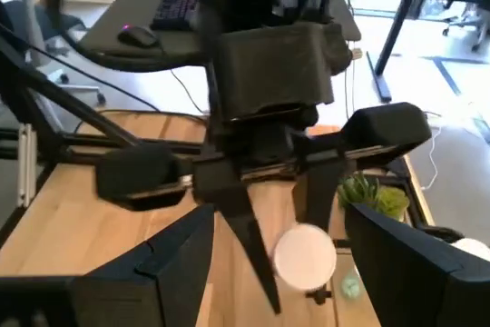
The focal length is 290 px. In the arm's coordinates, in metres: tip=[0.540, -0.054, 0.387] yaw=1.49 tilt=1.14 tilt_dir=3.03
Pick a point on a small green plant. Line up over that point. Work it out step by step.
Small green plant: pixel (387, 199)
Where the gripper would land: (276, 249)
Gap right in the image ≈ 0.231 m
Gap up in the image ≈ 0.245 m
Image right, in the arm's axes = (cos(yaw), sin(yaw)) = (cos(1.49), sin(1.49)) = (0.081, 0.997)
Image up, in the arm's axes = (-sin(yaw), cos(yaw)) = (-0.997, 0.081)
Move = gap right × image right + gap up × image up = 0.231 × (0.081, 0.997) + 0.245 × (-0.997, 0.081) = (-0.226, 0.250) m
Goal = tip + move = (0.540, -0.054) + (-0.226, 0.250) = (0.314, 0.196) m
Distance to move = √((-0.226)² + 0.250²) = 0.337 m
Lined up already (within 0.02 m)? 0.337 ≥ 0.02, so no
